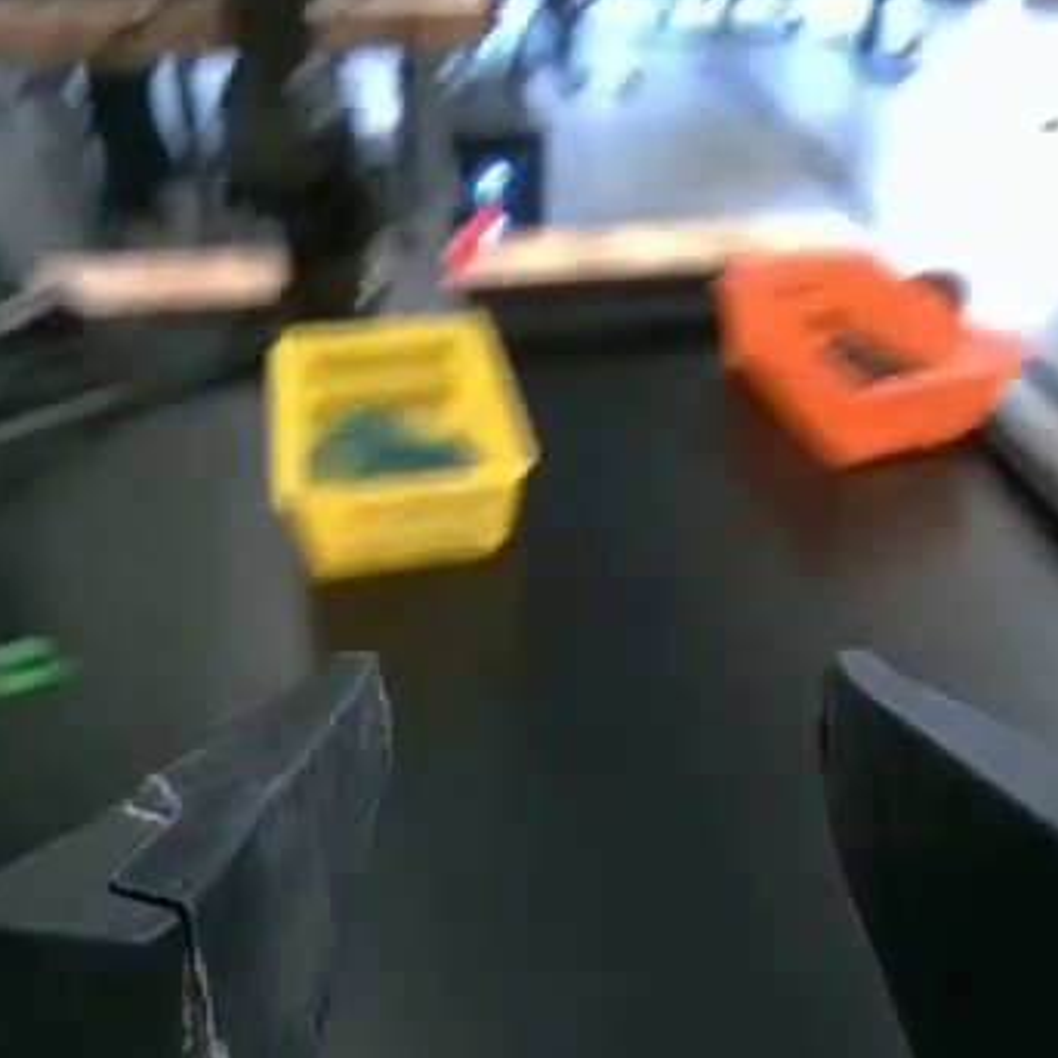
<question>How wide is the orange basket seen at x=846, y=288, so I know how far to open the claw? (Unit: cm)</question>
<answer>Something like 17.4 cm.</answer>
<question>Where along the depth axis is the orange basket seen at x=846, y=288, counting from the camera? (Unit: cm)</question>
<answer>65.2 cm.</answer>
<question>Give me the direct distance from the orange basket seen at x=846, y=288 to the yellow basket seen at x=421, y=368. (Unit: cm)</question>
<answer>28.5 cm</answer>
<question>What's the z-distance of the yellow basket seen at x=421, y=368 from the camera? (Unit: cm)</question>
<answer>I'd say 58.5 cm.</answer>
